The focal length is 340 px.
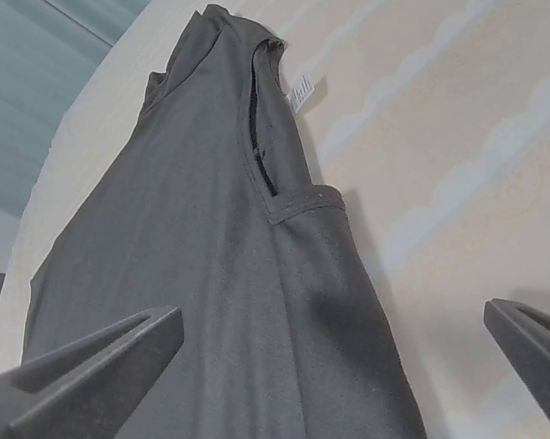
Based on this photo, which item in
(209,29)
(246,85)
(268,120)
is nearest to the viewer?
(268,120)

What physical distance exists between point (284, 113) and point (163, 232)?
14.9 centimetres

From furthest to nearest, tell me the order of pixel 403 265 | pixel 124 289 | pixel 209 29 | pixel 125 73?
pixel 125 73 > pixel 209 29 > pixel 124 289 > pixel 403 265

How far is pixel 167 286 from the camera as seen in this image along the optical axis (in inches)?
10.12

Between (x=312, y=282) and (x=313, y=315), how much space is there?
1.4 centimetres

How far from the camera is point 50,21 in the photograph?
4.361 feet

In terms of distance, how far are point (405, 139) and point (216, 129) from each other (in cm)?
17.3

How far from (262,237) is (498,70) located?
15.4 centimetres

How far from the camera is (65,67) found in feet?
5.080

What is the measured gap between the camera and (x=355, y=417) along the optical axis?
117 millimetres

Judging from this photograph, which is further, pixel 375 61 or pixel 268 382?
pixel 375 61

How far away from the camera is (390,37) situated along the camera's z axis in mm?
181

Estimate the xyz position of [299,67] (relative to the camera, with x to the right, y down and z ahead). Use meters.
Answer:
(0.017, -0.115, 0.238)

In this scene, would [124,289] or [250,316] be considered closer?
[250,316]

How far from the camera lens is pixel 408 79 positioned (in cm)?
16.3

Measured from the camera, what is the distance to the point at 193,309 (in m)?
0.224

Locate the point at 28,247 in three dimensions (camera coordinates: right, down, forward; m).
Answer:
(-0.647, 0.099, 0.806)

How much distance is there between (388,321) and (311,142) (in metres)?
0.114

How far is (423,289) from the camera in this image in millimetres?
130

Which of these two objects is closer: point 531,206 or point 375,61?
point 531,206

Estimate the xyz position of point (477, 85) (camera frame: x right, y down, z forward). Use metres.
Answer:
(0.096, -0.061, 0.133)

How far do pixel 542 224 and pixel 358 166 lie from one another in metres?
0.094

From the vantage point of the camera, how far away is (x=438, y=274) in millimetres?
128
